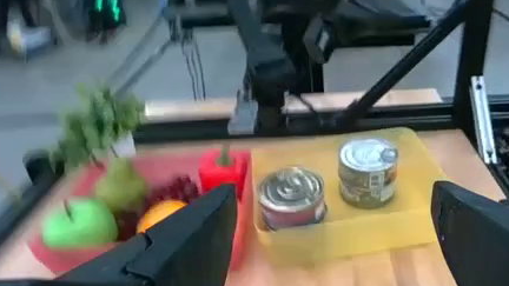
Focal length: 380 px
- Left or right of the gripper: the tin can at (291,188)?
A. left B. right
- A
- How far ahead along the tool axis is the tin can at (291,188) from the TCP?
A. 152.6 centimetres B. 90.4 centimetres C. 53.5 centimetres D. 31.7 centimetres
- D
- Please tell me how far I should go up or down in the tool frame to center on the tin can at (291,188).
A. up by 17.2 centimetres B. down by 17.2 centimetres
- B
